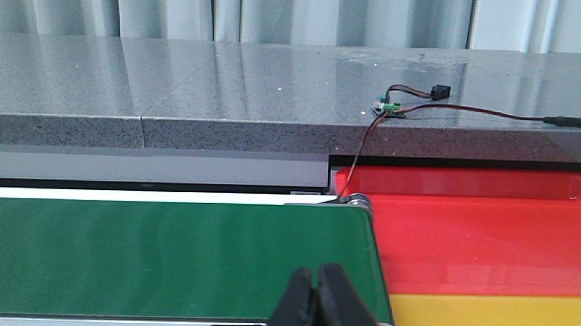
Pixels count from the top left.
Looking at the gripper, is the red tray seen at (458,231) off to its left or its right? Looks like right.
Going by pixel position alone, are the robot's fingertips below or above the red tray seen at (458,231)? The robot's fingertips appear below the red tray seen at (458,231) in the image.
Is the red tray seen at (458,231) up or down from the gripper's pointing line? It's down in the gripper's frame.
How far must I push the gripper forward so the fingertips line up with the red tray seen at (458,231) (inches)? Around 14.6 inches forward.
